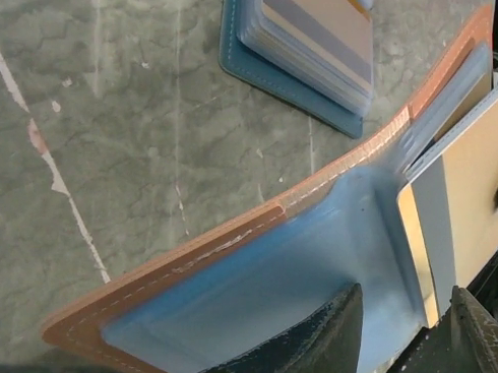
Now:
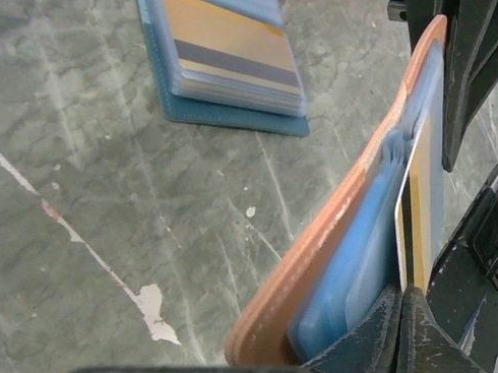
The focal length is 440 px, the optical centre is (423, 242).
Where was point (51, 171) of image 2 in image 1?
[57, 85]
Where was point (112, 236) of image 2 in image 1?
[108, 196]
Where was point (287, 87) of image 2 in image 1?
[357, 78]
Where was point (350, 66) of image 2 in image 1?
[414, 77]
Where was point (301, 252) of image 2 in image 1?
moved
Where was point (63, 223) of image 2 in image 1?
[49, 160]
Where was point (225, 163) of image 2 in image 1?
[268, 142]
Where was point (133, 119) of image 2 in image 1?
[183, 54]
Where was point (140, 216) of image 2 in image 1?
[152, 180]
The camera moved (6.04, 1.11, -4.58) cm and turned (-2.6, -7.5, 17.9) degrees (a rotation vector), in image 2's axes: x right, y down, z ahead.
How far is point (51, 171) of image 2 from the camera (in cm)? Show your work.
In image 1: (57, 85)
Lens distortion: too large to triangulate
Estimated depth: about 19.8 cm
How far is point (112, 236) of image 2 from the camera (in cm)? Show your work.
In image 1: (108, 196)
Lens distortion: small
Without the rotation = (108, 196) rotated by (2.6, 7.5, -17.9) degrees = (185, 264)
Shift in x = 185 - 112 = 73 px
Pixels from centre = 185 - 423 = -238 px
Depth = (focal length * move right - pixels from centre * move ahead) / shift = (440 * 6.04 - (-238) * (-4.58)) / 73 = (2657.6 - 1090.04) / 73 = 1567.56 / 73 = 21.5 cm
